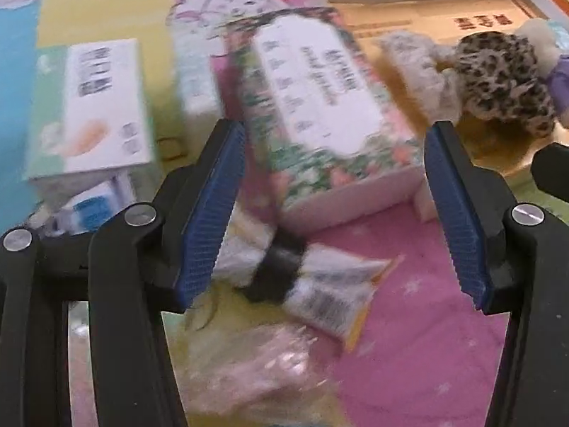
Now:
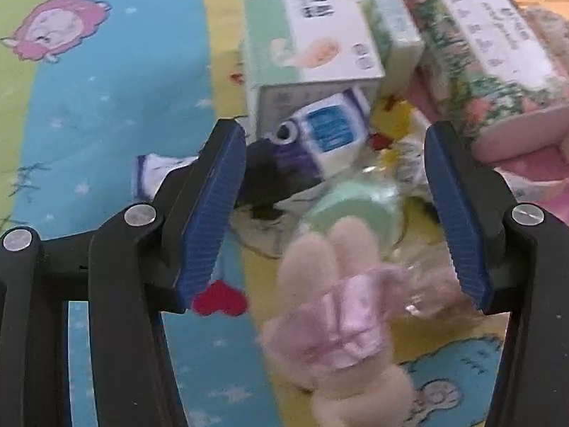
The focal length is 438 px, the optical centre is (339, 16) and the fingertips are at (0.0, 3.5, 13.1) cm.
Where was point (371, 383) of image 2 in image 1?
out of view
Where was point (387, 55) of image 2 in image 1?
[178, 125]
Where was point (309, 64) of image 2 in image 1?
[73, 153]
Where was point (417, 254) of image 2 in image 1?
[212, 343]
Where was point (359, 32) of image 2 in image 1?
[132, 108]
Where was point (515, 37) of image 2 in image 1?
[336, 89]
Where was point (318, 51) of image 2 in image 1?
[84, 136]
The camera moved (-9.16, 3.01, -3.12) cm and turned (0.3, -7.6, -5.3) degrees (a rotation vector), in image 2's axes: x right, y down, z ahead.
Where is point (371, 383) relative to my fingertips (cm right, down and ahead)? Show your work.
Match in image 1: out of view, so can't triangulate
Depth by eye ≈ 12.2 cm
Right of the camera ≈ 1.2 cm
Down from the camera ≈ 13.8 cm
From the fingertips = (right, down, depth) - fingertips = (1.2, 13.8, 12.2) - (0.0, 3.5, 13.1) = (1.2, 10.3, -0.9) cm
Between the fingers? no
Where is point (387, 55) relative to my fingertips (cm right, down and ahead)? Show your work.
Match in image 1: (178, 125)
Lens distortion: noticeable, but triangulation still works here
Corrected for the turn = (178, 125) rotated by (-0.3, 7.6, 5.3) degrees = (232, 111)
Disparity in x = 232 - 387 = -155 px
Pixels from centre = 232 - 339 = -107 px
Depth = (focal length × move right - pixels from centre × move ahead) / disparity = (438 × (-9.16) - (-107) × (-3.12)) / (-155) = (-4012.08 - 333.84) / (-155) = -4345.92 / (-155) = 28.0 cm
Right of the camera = (x - centre x) × depth / focal length = (387 - 339) × 28.0 / 438 = 3.1 cm
Down from the camera = (y - centre y) × depth / focal length = (55 - 16) × 28.0 / 438 = 2.5 cm
From the fingertips = (right, down, depth) - fingertips = (3.1, 2.5, 28.0) - (0.0, 3.5, 13.1) = (3.1, -1.0, 14.9) cm
Between the fingers? no
